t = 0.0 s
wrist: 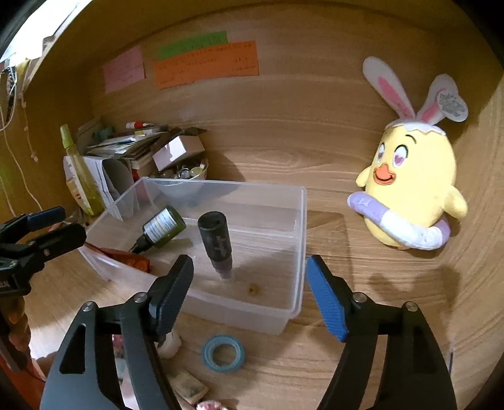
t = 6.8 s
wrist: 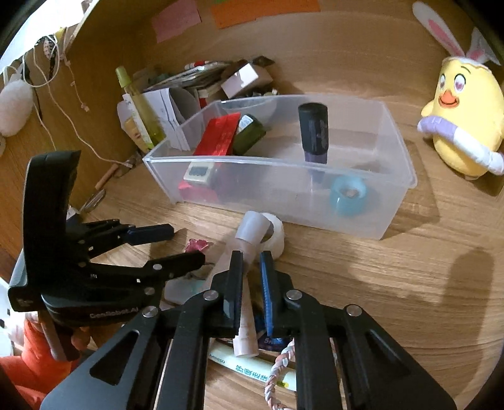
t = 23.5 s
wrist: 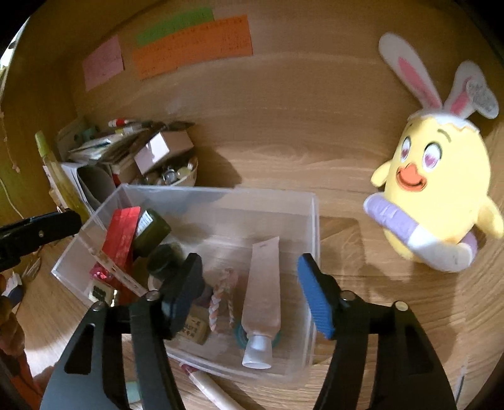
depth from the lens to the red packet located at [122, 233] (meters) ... 0.20
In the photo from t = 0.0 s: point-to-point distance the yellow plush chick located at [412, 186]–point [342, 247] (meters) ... 0.13
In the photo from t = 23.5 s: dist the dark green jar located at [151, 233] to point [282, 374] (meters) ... 0.20
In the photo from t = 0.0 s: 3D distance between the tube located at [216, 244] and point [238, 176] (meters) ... 0.24
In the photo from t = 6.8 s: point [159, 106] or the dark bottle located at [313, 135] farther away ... point [159, 106]
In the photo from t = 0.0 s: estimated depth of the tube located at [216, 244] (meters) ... 0.17
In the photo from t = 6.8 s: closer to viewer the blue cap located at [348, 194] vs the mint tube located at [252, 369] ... mint tube
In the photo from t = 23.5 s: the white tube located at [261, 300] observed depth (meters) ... 0.16
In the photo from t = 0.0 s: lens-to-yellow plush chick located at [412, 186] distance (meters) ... 0.16
